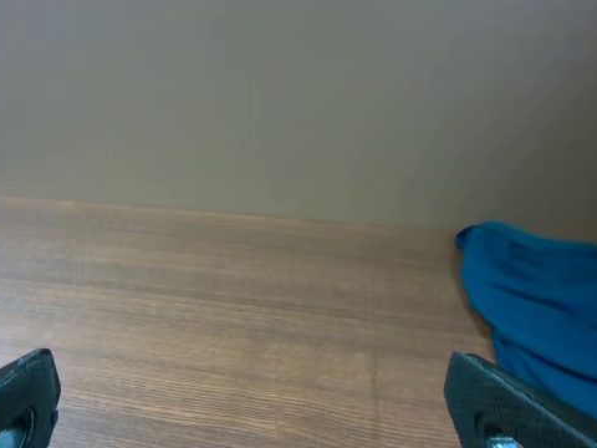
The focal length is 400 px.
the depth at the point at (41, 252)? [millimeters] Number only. 488
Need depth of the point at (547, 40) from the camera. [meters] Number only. 0.51
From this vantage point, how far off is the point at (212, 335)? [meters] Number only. 0.38
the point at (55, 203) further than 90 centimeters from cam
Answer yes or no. no
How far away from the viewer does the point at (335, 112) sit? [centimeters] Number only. 56
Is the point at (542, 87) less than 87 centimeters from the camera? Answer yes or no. yes
